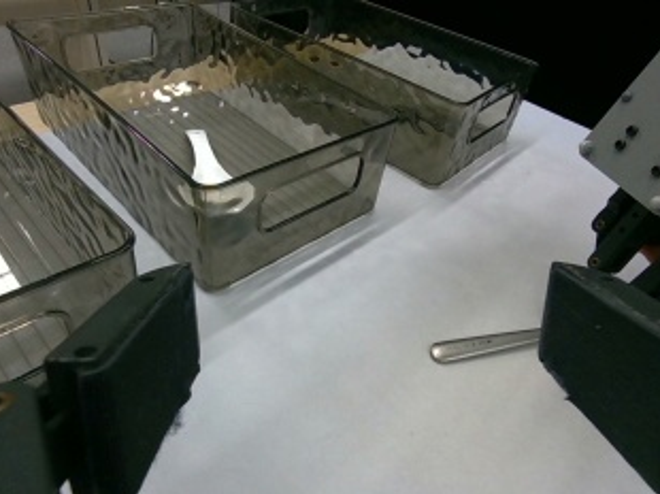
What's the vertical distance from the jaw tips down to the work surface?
Approx. 12.9cm

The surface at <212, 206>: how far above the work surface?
Approx. 6.5cm

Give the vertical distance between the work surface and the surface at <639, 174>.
Approx. 12.0cm

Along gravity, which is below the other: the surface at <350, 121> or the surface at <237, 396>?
The surface at <237, 396>

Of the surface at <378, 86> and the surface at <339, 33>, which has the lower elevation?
The surface at <339, 33>

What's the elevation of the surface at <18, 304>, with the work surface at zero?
Approx. 7.1cm

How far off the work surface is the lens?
Approx. 21.0cm

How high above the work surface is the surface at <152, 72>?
Approx. 2.0cm

